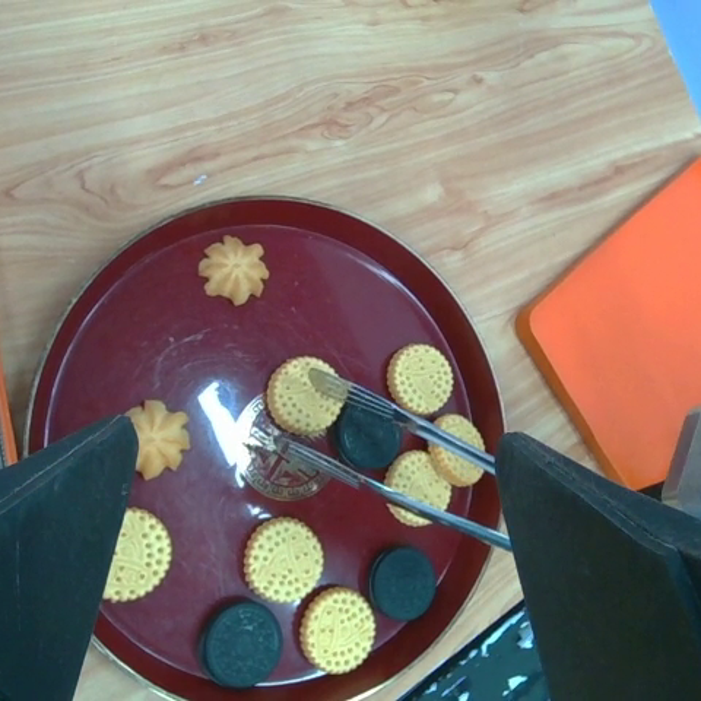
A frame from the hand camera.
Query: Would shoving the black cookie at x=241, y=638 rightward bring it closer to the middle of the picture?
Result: yes
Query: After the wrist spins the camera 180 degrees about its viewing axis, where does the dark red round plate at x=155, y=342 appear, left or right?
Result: right
